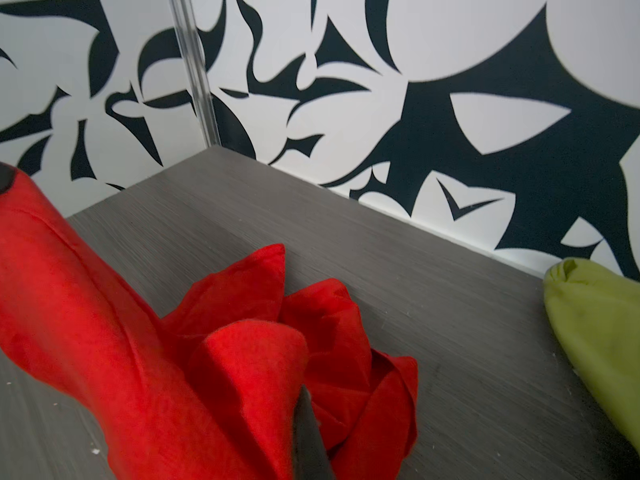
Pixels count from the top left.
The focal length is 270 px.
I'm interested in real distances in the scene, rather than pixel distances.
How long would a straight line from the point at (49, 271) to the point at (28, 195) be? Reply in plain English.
The distance is about 7.2 centimetres.
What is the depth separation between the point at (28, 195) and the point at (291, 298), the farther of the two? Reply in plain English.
Close to 15.3 centimetres.
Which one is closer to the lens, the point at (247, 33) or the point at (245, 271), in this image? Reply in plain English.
Closer: the point at (245, 271)
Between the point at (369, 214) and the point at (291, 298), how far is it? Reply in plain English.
I get 21.4 centimetres.
